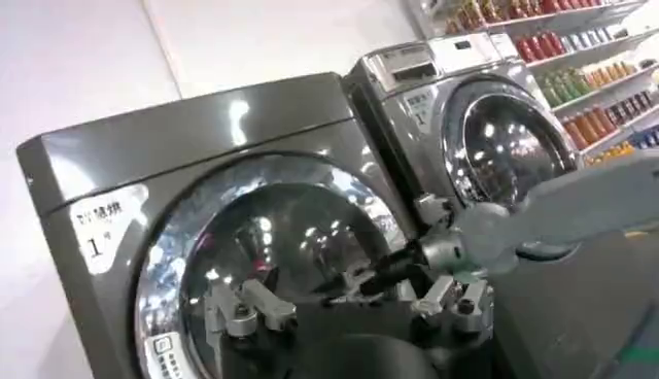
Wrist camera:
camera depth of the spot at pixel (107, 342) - 53.1 cm.
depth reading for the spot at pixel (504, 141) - 107.5 cm.
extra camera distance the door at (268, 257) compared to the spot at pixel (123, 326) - 13.9 cm.
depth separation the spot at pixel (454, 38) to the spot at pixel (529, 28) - 138.2 cm.
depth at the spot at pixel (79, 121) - 140.6 cm.
